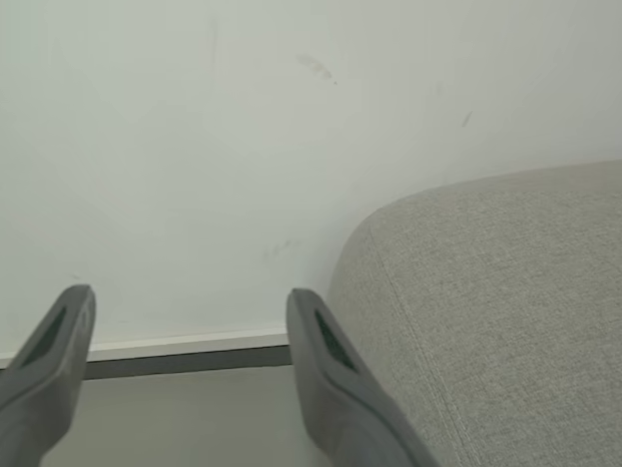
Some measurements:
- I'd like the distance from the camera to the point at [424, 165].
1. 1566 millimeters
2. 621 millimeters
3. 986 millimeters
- 2.
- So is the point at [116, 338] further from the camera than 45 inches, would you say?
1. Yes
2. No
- 2.
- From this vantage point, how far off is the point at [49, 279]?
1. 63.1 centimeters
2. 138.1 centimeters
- 1.
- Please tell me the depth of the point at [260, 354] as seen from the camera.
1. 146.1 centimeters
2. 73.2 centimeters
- 2.
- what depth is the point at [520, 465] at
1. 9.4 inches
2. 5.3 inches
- 1.
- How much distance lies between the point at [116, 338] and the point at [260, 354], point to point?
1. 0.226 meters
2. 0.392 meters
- 1.
